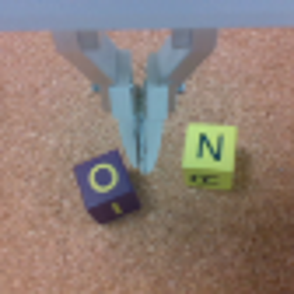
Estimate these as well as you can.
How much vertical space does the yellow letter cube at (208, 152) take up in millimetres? 34
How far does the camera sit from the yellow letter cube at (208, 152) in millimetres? 252
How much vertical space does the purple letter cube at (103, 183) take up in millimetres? 34
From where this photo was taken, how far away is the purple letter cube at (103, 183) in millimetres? 252
